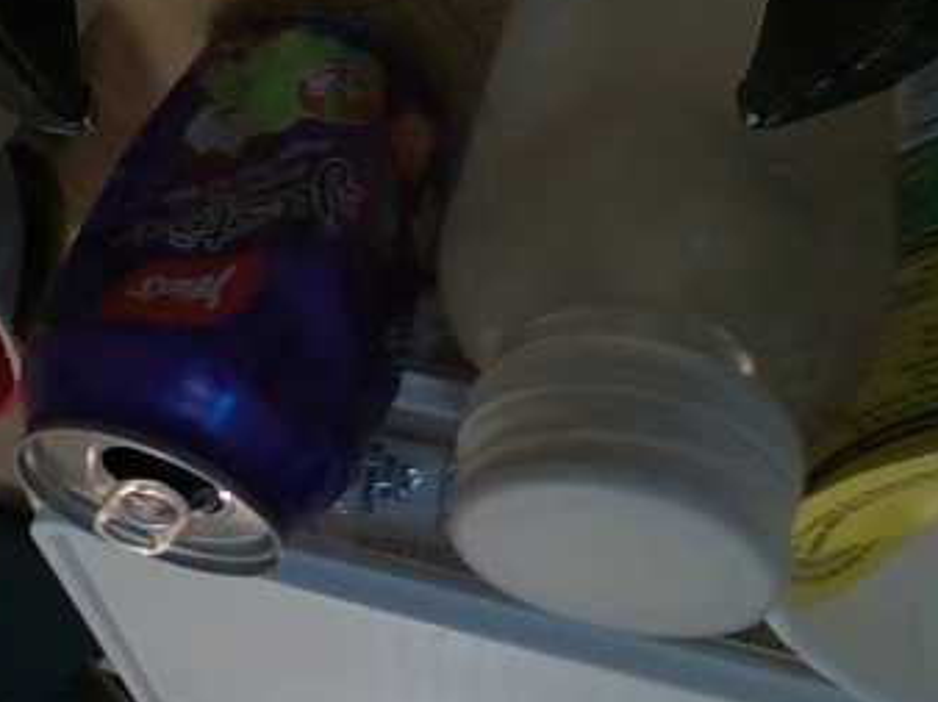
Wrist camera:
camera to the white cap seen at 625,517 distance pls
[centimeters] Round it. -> About 11 cm
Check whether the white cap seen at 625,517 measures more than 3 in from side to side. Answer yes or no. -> No
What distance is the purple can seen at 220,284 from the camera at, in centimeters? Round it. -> About 18 cm
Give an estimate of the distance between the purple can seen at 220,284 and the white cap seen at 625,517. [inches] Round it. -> About 3 in
